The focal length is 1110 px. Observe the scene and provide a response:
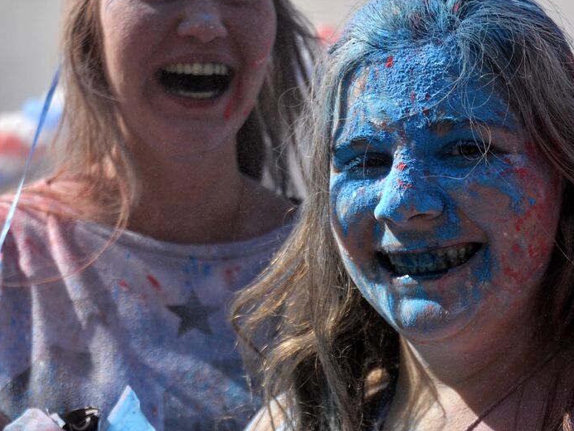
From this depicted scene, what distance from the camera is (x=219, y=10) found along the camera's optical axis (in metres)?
1.90

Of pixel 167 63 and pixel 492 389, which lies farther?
pixel 167 63

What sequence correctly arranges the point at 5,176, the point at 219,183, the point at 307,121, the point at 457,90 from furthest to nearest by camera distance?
1. the point at 5,176
2. the point at 219,183
3. the point at 307,121
4. the point at 457,90

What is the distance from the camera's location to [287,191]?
2.11 metres

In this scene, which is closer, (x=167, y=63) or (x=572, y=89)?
(x=572, y=89)

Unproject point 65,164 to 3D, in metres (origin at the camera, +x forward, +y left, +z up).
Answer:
(2.10, 0.42, 0.10)

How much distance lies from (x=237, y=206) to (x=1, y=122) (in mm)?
2512

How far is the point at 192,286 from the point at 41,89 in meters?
1.70

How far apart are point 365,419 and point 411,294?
258 mm

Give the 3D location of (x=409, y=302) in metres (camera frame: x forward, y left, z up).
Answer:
(1.40, -0.15, -0.11)

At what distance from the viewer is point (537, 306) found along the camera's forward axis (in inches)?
57.6

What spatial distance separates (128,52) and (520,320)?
0.84 m

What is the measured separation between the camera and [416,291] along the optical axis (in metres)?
1.40

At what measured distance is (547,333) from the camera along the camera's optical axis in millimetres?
1461

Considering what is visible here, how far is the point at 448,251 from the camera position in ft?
4.57

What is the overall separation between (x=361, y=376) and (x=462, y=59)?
49 centimetres

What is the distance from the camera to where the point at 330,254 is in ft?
5.32

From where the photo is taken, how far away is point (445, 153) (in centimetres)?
140

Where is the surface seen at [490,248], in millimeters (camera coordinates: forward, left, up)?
(1380, -250, -41)

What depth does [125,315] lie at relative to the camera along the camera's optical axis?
6.13 feet

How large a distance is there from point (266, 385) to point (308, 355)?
0.09 metres

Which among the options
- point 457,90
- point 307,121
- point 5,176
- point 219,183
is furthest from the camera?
point 5,176

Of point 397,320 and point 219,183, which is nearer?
point 397,320
